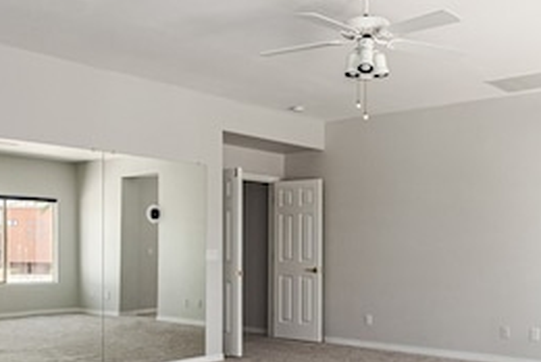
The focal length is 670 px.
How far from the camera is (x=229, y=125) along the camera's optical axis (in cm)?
750

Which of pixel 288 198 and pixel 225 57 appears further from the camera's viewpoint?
pixel 288 198

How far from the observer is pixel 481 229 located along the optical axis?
23.8ft

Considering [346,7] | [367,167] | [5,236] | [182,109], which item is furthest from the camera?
[367,167]

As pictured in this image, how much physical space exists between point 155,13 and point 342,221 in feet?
14.5

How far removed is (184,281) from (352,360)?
78.4 inches

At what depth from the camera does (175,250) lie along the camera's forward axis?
6.81m

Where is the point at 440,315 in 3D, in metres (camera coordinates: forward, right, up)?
(7.47, 1.90, -1.52)

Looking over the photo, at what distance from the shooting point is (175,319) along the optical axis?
675 centimetres

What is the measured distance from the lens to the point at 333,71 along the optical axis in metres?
6.21

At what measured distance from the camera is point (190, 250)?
6945 mm

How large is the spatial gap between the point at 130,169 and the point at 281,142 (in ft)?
7.55

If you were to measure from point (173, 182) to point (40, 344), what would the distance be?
6.71 ft

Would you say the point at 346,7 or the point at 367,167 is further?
the point at 367,167

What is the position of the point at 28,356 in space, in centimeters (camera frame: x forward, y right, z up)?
(555, -206, -149)

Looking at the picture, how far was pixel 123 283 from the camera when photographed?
6.32m

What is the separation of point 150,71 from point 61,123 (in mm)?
968

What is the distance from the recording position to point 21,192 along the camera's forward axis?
5.64 m

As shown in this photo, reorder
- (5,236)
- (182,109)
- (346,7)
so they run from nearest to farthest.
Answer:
(346,7) < (5,236) < (182,109)

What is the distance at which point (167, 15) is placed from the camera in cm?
478

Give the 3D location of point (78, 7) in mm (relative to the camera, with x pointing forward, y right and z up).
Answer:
(4631, -1296, 1151)

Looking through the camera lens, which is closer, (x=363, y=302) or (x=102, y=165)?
(x=102, y=165)

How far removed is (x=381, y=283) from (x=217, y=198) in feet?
7.58
